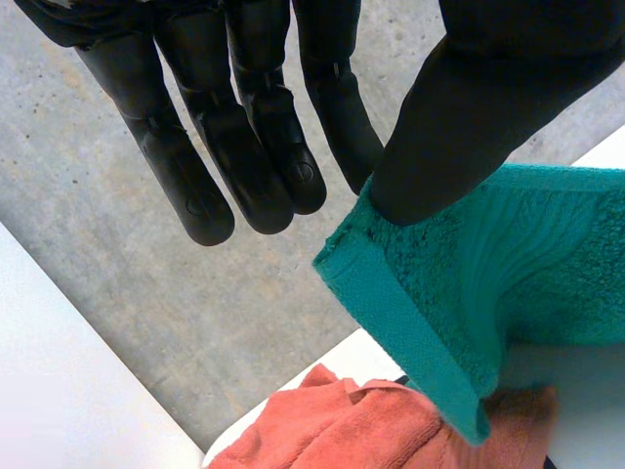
**Give me the range from the camera to the spot at 248,331. Use mm.**
approximately 644 millimeters

**What's the spatial distance between the spot at 69,90 and the spot at 125,145, in mm?**
approximately 113 millimeters

**how far apart the spot at 114,230 and the spot at 128,247
Use mm.**
approximately 35 millimeters

